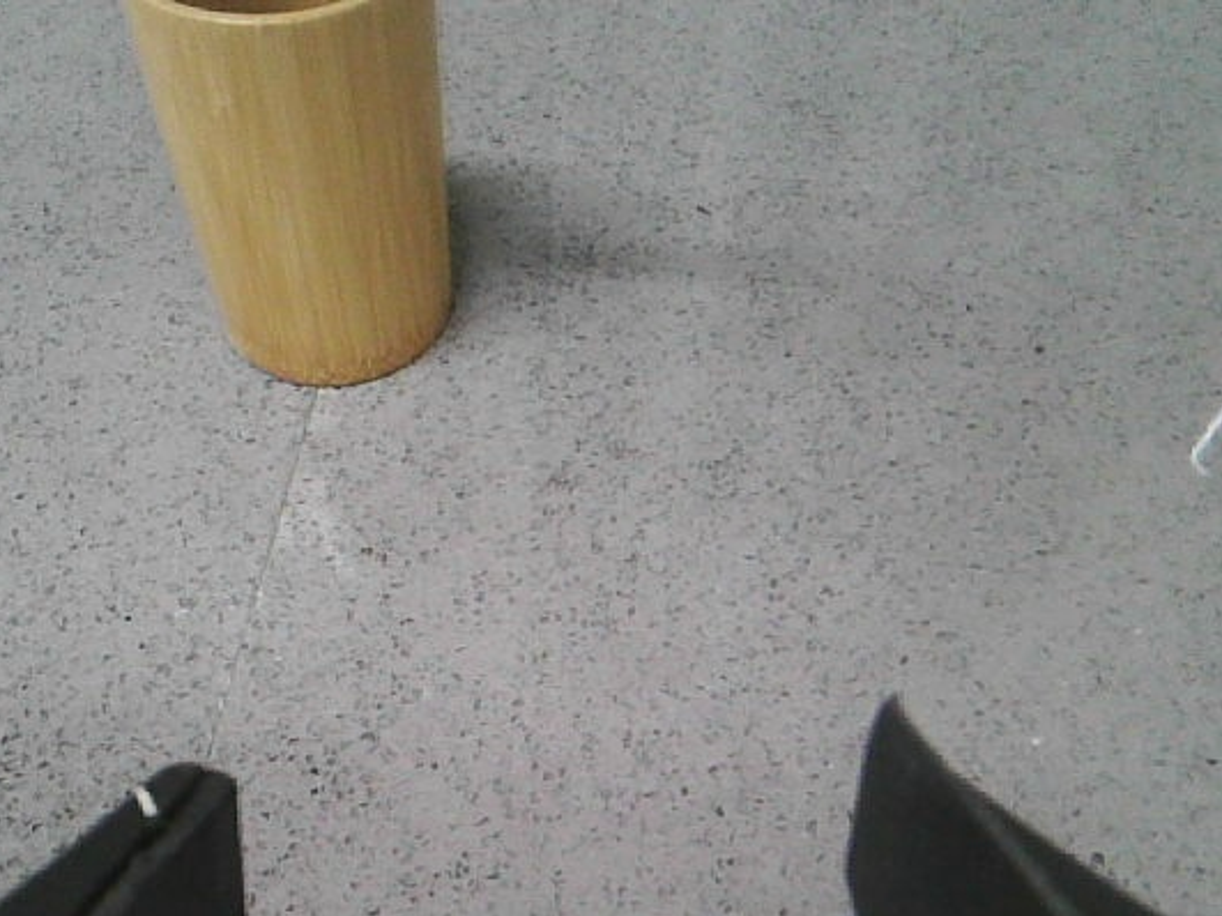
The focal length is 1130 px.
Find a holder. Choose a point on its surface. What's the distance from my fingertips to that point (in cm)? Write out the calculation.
Where the fingertips would meet: pixel (546, 836), depth ≈ 11.7 cm
Holder: pixel (293, 176), depth ≈ 30.2 cm
Forward = object depth − fingertip depth = 30.2 − 11.7 = 18.5 cm
Right of the fingertips ≈ -6.2 cm
Down from the fingertips ≈ -12.5 cm
Distance = √(forward² + right² + down²) = √(18.5² + (-6.2)² + (-12.5)²) = 23.2 cm
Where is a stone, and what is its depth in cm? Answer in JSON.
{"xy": [261, 578], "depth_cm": 33.6}
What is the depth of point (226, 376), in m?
0.379
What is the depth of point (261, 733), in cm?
31.0
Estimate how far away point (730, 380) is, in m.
0.376
